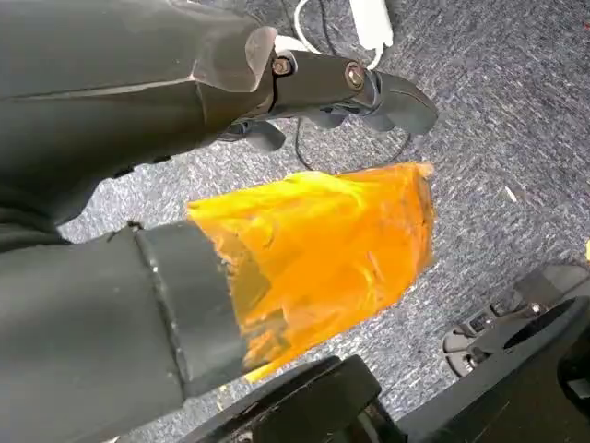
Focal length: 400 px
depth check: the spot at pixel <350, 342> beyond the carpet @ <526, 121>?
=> yep
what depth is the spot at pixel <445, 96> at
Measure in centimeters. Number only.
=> 60.1
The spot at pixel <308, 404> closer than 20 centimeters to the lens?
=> yep
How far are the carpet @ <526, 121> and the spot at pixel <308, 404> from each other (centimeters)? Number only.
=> 55.7
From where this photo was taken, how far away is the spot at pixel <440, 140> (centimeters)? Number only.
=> 60.7
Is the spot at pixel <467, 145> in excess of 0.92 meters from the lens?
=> nope
